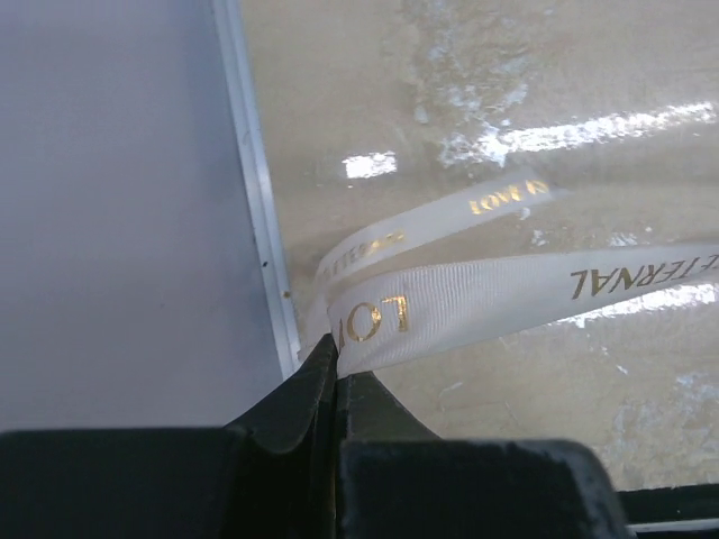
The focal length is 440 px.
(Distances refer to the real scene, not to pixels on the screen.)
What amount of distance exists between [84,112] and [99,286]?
7.2 cm

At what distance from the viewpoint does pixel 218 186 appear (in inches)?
10.84

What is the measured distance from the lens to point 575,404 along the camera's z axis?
1.000 ft

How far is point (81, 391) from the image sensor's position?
15.9 cm

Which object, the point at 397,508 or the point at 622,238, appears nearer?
the point at 397,508

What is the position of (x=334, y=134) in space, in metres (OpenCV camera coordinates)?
(-0.022, -0.094, 0.294)

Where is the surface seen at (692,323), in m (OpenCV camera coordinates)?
(0.218, 0.034, 0.290)

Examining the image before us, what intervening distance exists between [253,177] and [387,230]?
0.328 feet

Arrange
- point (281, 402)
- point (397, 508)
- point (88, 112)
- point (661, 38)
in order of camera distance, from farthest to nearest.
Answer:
1. point (661, 38)
2. point (88, 112)
3. point (281, 402)
4. point (397, 508)

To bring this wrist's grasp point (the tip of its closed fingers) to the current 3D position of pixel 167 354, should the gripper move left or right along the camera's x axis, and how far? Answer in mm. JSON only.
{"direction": "left", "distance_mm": 89}

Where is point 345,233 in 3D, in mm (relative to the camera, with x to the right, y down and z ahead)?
(-15, -28, 303)

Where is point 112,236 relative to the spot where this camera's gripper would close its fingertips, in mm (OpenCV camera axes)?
(-100, -40, 36)

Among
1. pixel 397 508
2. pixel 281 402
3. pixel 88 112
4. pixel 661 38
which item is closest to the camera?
pixel 397 508

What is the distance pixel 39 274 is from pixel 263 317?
0.170m

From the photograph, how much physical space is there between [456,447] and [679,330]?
33.0cm

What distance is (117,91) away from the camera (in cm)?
19.8

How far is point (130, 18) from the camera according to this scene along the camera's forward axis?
0.215 meters

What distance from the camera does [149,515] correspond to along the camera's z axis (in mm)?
29

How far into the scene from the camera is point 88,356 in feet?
0.539

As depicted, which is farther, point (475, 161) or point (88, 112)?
point (475, 161)

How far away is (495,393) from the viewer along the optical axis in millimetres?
309

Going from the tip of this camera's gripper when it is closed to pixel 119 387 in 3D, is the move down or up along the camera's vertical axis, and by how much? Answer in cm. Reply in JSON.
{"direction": "down", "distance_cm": 2.3}

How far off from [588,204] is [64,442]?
309 mm

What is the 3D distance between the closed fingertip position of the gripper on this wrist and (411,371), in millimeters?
175

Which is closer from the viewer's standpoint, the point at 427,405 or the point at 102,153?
the point at 102,153

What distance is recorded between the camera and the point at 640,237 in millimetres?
285
